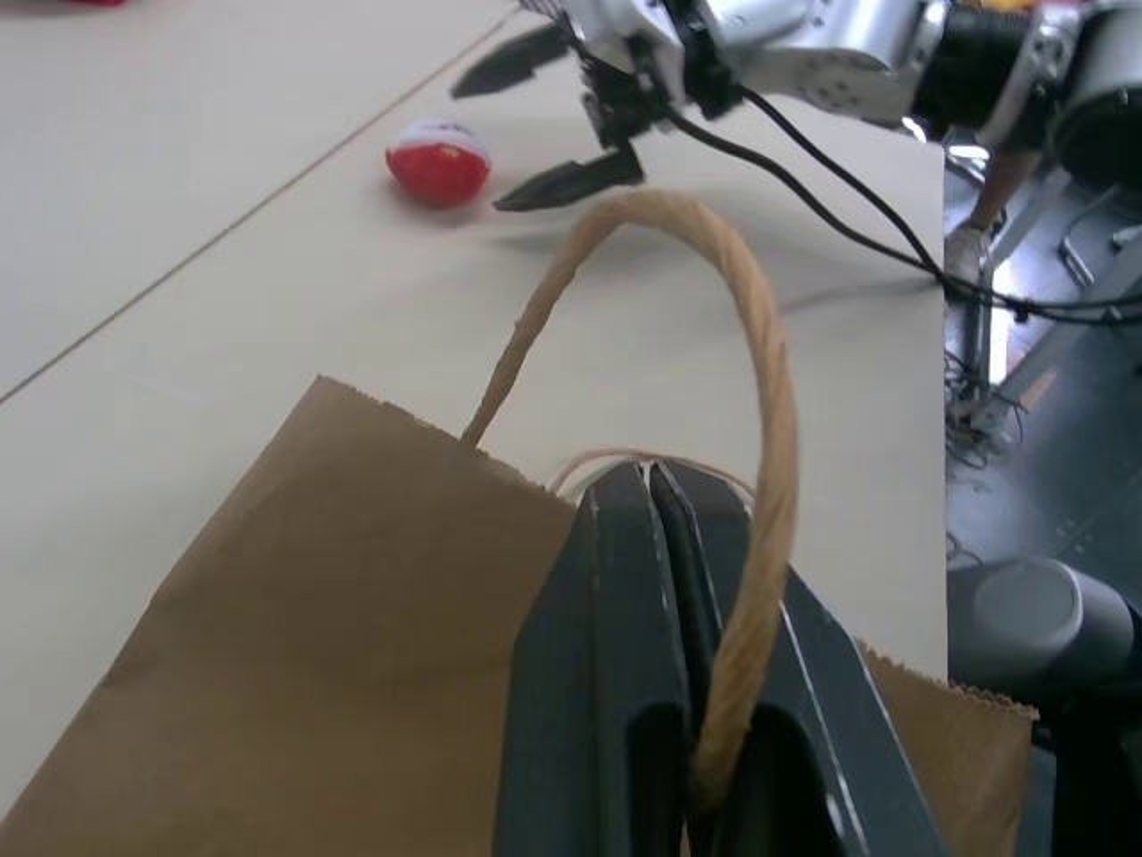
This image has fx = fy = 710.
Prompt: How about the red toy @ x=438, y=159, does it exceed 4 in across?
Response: No

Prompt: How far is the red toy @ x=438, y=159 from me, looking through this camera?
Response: 15.9 in

